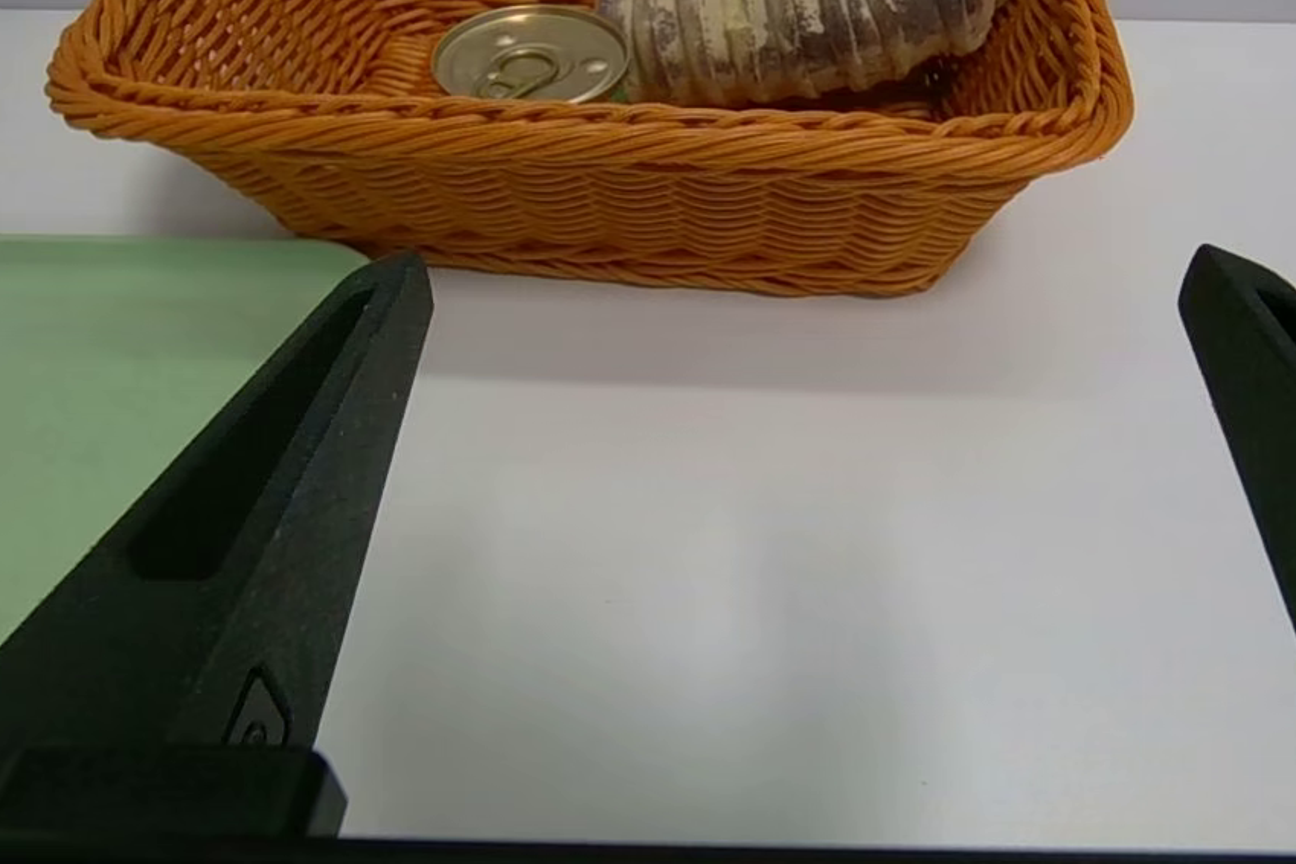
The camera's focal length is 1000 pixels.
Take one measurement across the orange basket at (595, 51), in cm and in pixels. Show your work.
Physical size ≈ 29.8 cm
Opposite edges: (63, 34), (1124, 69)
Apparent size = sqrt((1124 - 63)^2 + (69 - 34)^2) = 1062 px
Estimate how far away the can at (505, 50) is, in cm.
34.9
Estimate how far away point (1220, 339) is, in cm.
11.8
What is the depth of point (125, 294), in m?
0.33
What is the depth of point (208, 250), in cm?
33.0
